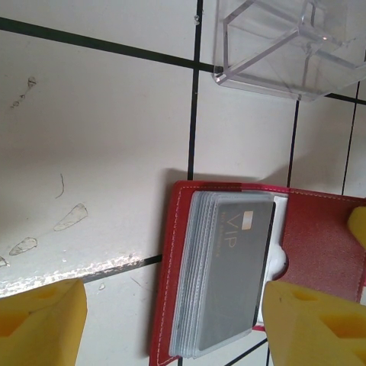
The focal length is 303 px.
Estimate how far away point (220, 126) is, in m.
0.171
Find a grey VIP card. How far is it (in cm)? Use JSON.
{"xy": [236, 260], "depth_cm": 17.5}
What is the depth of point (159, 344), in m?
0.160
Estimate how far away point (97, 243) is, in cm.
13.6
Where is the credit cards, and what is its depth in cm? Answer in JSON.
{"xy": [190, 290], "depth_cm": 16.0}
